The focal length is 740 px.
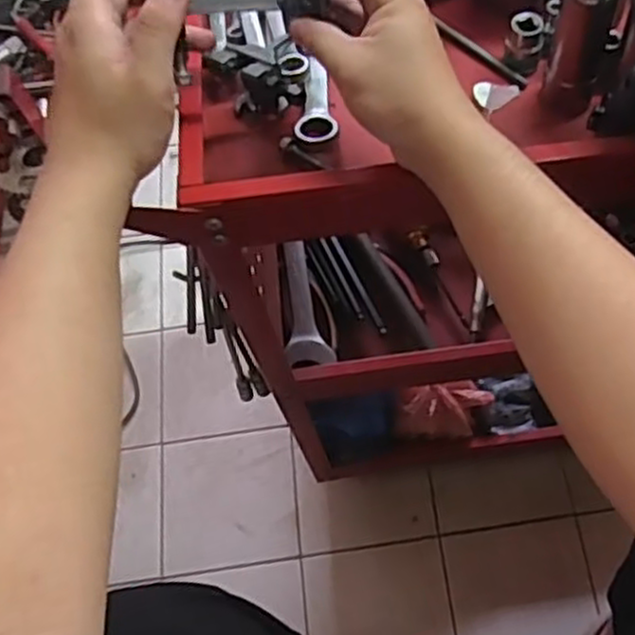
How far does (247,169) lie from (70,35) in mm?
176

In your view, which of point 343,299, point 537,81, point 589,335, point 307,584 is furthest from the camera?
point 307,584

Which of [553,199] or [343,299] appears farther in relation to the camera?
[343,299]

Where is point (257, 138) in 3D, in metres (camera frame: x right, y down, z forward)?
(-0.044, -0.139, 0.586)

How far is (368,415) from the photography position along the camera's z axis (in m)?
0.94

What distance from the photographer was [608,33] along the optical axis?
50.5cm

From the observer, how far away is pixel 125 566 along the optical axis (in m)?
1.10

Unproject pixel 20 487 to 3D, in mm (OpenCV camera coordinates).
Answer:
(-121, 71, 321)

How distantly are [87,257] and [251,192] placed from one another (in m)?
0.13

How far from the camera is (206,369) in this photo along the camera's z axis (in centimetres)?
123.9

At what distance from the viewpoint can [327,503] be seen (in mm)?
1101

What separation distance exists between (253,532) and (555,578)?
44.6cm

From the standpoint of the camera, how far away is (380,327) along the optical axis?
0.78 meters

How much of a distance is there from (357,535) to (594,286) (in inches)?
31.28

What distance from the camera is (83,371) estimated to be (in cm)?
36.5

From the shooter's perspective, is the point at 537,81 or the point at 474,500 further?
the point at 474,500

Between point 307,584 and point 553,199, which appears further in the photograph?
point 307,584

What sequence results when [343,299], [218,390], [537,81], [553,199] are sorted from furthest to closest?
[218,390] > [343,299] > [537,81] > [553,199]

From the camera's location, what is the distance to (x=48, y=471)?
0.33 metres

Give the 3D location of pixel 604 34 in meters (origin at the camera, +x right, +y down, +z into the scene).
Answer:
(0.205, -0.201, 0.504)

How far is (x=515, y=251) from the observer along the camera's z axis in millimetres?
383

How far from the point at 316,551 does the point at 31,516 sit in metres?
0.81

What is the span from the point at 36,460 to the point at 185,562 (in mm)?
829
